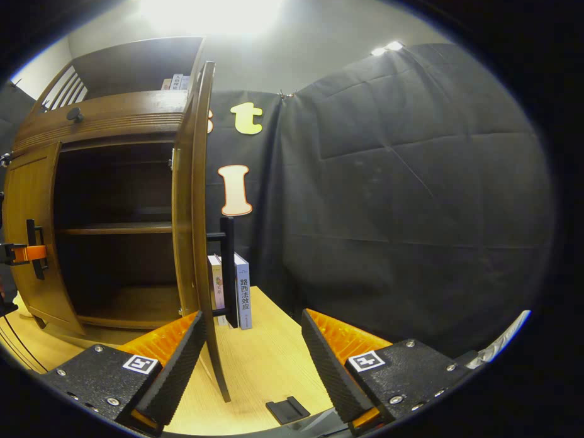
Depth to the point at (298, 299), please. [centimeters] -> 90.2
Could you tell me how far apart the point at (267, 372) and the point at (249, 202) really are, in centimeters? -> 100.3
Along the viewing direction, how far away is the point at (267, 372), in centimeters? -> 34.5
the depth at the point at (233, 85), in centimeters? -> 113.1
